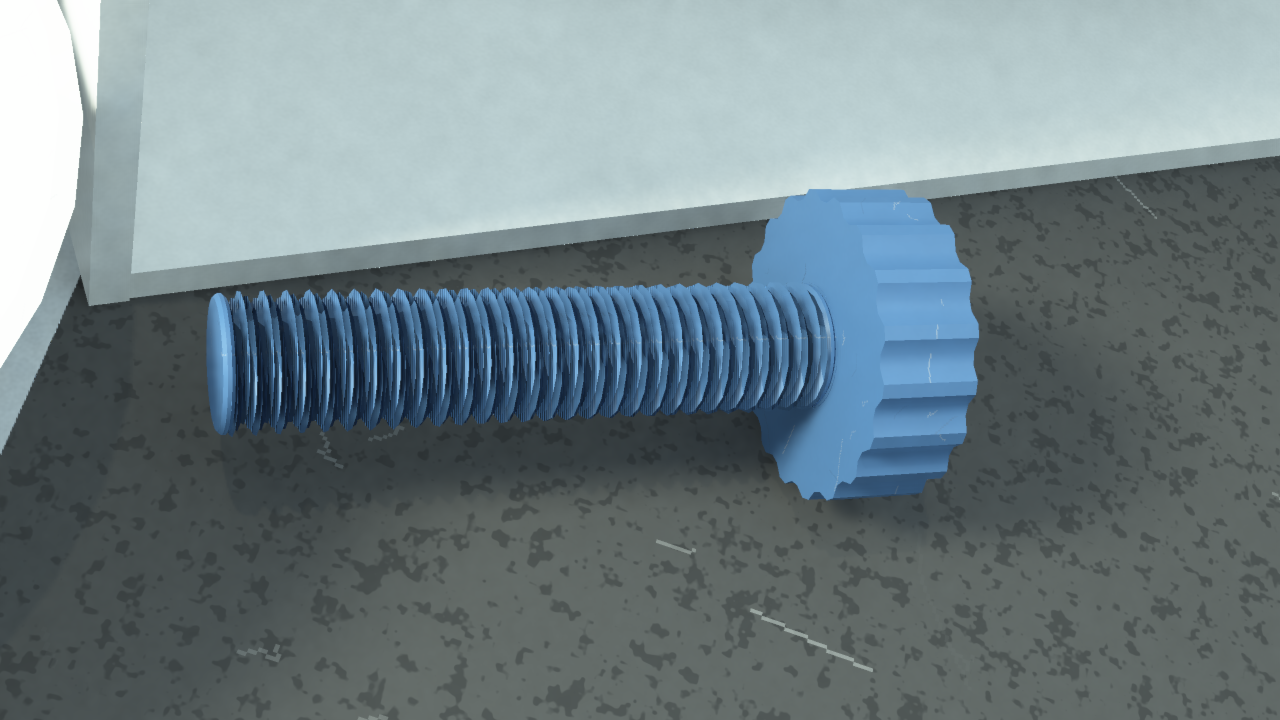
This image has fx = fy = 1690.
Tell me the distance between the camera and the bolt at (795, 348). I need it in m. Round it. Format: JSON
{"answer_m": 0.25}
How far is the point at (649, 279) located from the point at (458, 410) in m? Round it. Format: JSON
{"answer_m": 0.07}
Quick one: depth of the point at (170, 509) in m? Round it. Format: JSON
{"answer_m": 0.24}
